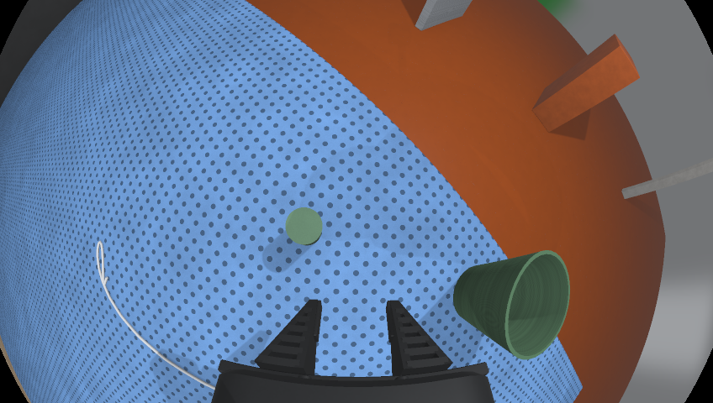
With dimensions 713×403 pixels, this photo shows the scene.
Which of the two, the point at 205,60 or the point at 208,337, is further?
the point at 205,60

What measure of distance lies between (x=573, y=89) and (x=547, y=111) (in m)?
0.248

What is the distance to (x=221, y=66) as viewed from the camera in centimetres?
22.0

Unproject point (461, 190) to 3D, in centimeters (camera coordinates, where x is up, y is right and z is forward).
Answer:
(4.8, 44.7, 95.7)

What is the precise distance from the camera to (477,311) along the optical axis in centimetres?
15.9

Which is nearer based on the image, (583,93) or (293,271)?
(293,271)

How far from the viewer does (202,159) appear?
0.647ft

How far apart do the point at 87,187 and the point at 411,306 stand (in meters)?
0.405

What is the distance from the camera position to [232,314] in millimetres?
176

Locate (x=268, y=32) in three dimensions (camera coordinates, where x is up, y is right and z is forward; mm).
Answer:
(216, -112, 239)

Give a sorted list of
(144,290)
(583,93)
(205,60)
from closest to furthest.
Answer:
(144,290) → (205,60) → (583,93)

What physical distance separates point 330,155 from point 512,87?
1560 millimetres

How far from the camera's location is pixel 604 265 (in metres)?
1.086

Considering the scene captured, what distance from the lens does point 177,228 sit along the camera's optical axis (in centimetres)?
18.1

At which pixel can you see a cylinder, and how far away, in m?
[303, 226], 0.158 m

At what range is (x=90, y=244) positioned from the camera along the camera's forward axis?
15.2cm

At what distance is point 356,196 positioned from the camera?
0.214m

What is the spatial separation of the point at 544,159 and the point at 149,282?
165.7 centimetres

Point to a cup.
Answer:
(529, 304)
